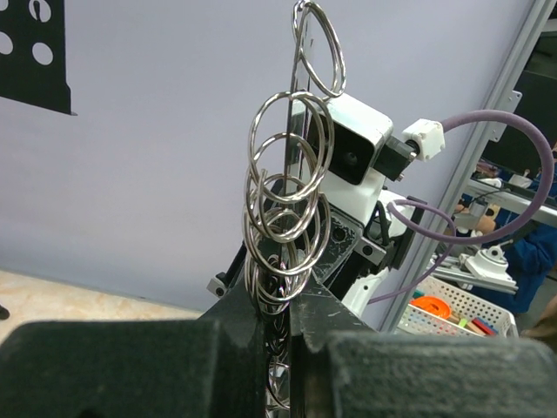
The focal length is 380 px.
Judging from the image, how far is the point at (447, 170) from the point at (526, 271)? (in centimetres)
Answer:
83.2
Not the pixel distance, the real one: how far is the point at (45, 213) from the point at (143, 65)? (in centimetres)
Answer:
39.8
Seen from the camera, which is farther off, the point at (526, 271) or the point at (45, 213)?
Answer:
point at (526, 271)
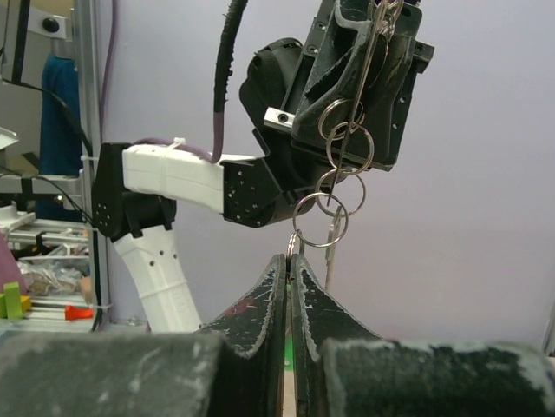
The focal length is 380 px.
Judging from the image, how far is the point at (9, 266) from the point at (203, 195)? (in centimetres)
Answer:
72.1
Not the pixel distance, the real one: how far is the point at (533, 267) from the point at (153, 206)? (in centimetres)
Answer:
79.6
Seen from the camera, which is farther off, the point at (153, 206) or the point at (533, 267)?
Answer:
point at (533, 267)
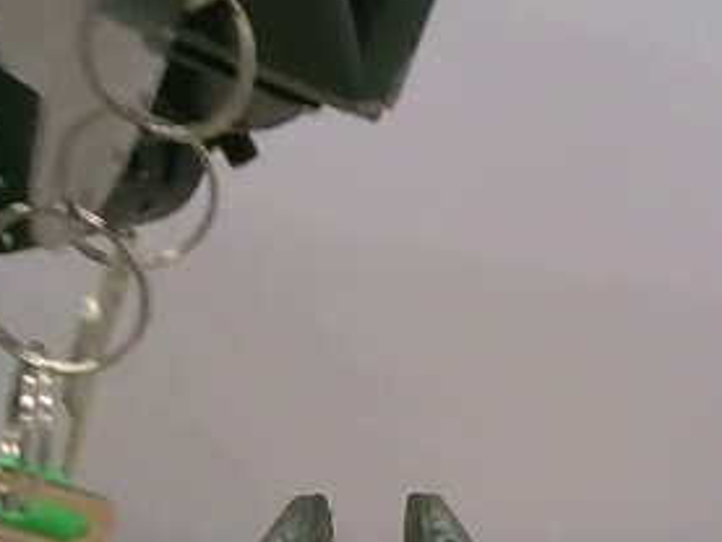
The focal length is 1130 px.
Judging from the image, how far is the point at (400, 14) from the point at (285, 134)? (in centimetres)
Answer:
53.0
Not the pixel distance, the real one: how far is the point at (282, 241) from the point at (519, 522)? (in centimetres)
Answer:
30.7
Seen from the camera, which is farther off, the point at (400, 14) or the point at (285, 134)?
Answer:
point at (285, 134)
